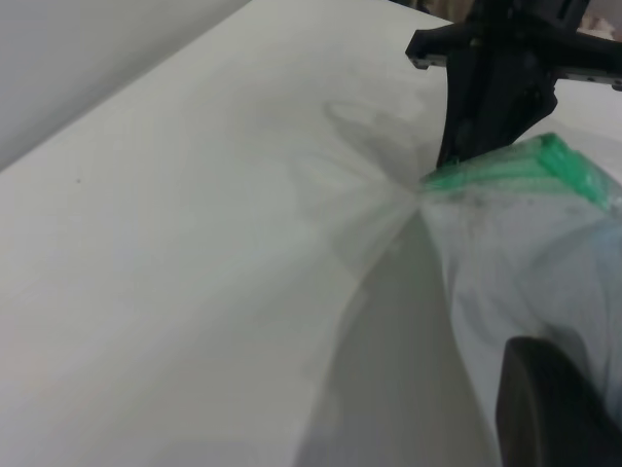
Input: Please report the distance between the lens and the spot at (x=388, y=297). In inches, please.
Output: Roughly 12.4 inches
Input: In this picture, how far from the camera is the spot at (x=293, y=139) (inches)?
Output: Roughly 15.1 inches
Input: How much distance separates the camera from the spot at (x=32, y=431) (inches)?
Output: Roughly 8.7 inches
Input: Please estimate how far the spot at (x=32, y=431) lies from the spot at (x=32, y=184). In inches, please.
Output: Roughly 5.8 inches
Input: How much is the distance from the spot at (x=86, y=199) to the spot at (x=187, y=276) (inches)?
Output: Roughly 2.8 inches
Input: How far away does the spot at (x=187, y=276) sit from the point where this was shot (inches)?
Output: Roughly 11.9 inches
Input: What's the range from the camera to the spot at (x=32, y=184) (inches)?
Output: Roughly 12.8 inches
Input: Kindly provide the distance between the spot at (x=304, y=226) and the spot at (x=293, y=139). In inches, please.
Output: Roughly 2.7 inches
